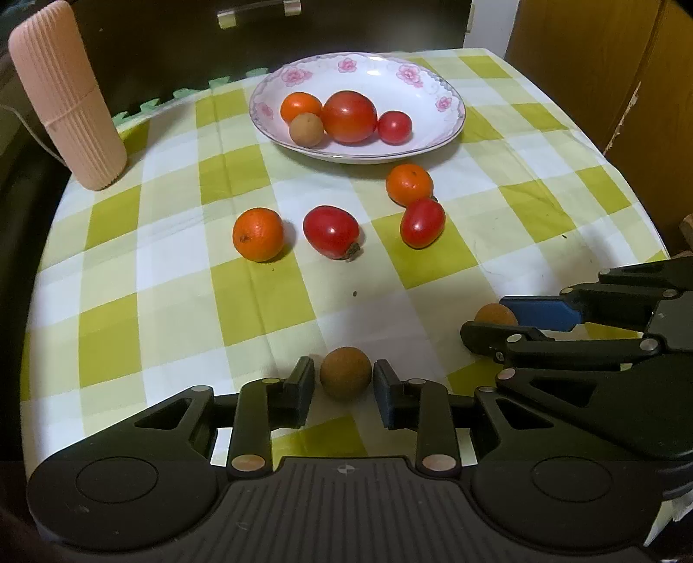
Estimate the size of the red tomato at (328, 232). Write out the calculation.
Real size ~ 3.3 cm
Edges: (303, 232), (359, 232)
Apparent size = 359 - 303 = 56 px
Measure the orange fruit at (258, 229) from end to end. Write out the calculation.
Real size ~ 3.2 cm
Edges: (258, 207), (258, 261)
Apparent size = 261 - 207 = 54 px
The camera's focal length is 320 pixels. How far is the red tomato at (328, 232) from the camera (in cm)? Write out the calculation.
Depth = focal length * real size / apparent size = 320 * 3.3 / 56 = 18.9 cm
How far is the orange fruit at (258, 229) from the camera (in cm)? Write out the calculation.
Depth = focal length * real size / apparent size = 320 * 3.2 / 54 = 19.0 cm
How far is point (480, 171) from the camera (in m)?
0.24
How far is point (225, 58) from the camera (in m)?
0.29
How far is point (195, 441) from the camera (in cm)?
7.0
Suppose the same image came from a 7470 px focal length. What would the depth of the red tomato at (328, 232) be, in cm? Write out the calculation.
Depth = focal length * real size / apparent size = 7470 * 3.3 / 56 = 440.2 cm
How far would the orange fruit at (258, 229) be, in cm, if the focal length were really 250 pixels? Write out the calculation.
Depth = focal length * real size / apparent size = 250 * 3.2 / 54 = 14.8 cm
